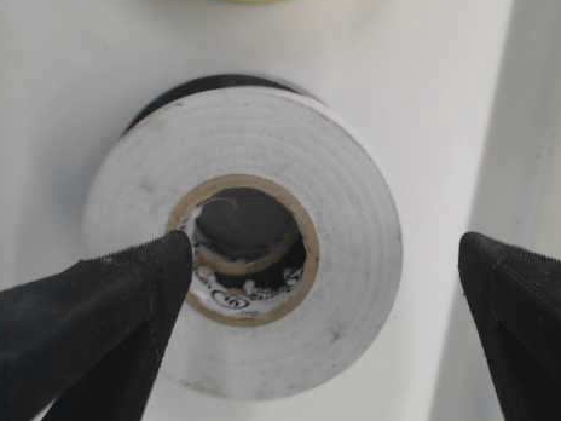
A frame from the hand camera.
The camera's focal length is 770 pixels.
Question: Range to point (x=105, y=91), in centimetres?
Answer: about 21.9 centimetres

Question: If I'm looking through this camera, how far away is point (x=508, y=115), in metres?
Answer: about 0.209 metres

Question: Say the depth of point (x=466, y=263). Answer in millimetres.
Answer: about 157 millimetres

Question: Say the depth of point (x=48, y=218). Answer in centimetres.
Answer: about 22.8 centimetres

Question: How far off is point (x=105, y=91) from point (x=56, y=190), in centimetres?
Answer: about 3.3 centimetres

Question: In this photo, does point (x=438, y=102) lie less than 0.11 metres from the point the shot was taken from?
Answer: no

